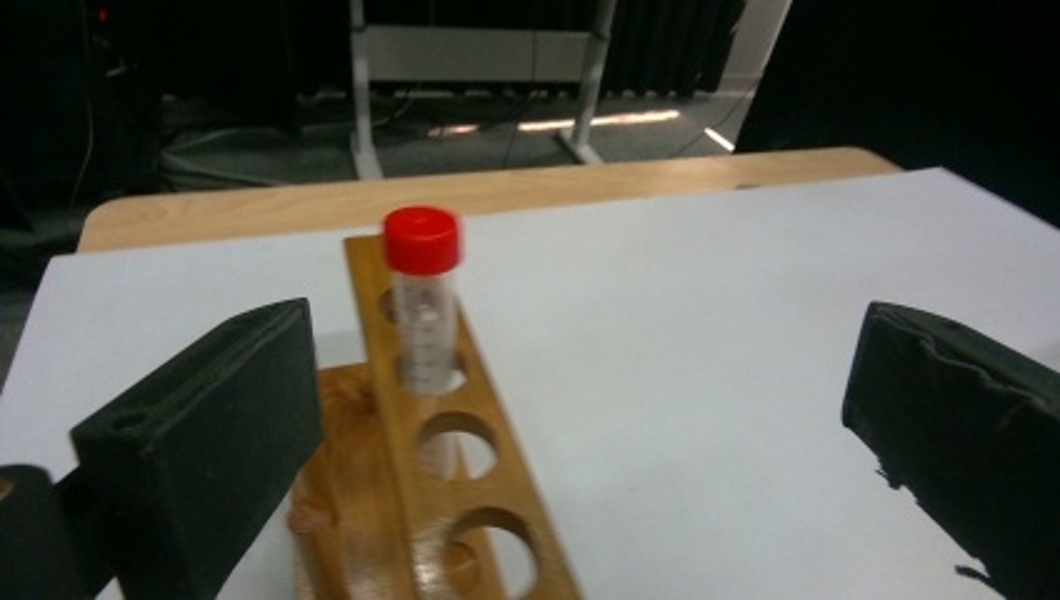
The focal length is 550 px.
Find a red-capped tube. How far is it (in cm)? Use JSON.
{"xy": [421, 301], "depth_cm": 14.7}
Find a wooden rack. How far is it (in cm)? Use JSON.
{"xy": [428, 501], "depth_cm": 13.3}
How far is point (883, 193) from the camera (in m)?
0.528
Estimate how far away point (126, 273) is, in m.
0.298
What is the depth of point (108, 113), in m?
1.127
